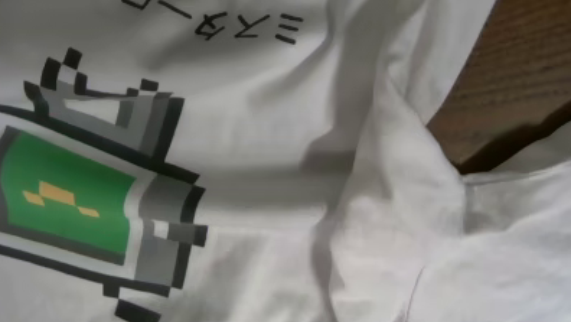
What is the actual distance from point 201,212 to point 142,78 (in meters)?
0.064

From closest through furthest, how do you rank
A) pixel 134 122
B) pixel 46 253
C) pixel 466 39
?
1. pixel 466 39
2. pixel 134 122
3. pixel 46 253

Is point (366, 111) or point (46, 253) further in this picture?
point (46, 253)

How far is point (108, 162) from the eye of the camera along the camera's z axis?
21.7 cm

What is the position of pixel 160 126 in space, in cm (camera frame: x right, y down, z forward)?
(-5.5, -1.5, 21.0)

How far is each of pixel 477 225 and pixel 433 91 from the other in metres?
0.063

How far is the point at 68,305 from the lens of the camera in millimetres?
245

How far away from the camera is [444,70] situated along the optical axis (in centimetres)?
19.0

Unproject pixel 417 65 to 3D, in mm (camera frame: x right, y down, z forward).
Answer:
(53, -38, 190)

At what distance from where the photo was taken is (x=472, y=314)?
0.716 feet

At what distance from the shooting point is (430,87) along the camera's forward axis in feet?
0.631

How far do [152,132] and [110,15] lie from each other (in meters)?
0.051

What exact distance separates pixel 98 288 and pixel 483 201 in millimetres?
193

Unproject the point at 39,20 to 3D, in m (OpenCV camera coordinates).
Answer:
(-0.104, -0.059, 0.202)

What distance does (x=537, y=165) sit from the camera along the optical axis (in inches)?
7.71

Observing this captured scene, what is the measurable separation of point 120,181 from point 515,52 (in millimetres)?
179

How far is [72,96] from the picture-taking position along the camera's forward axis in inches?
8.27

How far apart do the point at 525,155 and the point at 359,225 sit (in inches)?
2.99

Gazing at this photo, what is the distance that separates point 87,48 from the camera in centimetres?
20.2

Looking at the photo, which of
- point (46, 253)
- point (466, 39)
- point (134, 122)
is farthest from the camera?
point (46, 253)

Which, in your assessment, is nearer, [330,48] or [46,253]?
[330,48]

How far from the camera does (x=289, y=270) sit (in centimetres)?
22.3
